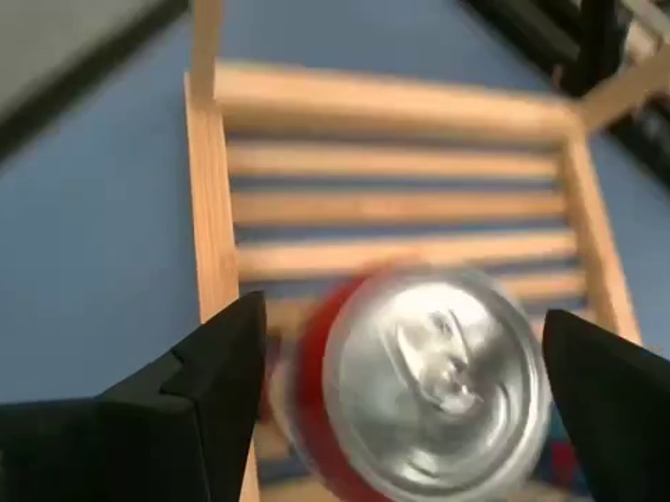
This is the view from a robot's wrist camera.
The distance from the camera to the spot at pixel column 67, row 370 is 189mm.
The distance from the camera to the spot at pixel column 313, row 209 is 238mm.
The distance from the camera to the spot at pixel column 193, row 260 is 217mm.
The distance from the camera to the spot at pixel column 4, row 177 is 205mm.
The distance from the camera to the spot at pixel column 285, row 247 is 228mm.
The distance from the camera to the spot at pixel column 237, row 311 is 86mm.
